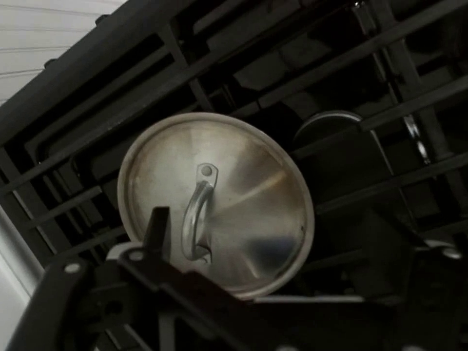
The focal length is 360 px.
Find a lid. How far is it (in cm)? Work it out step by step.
Pixel: (205, 167)
Edge pixels: (132, 145), (307, 255)
Size in the image = sqrt((307 - 132)^2 + (255 - 145)^2) = 207 px
Physical size ≈ 17.8 cm
Distance from the camera = focal length * physical size / size in the image = 360 * 17.8 / 207 = 31.0 cm
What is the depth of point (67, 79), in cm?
33.3
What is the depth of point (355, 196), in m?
0.289
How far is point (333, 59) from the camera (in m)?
0.252
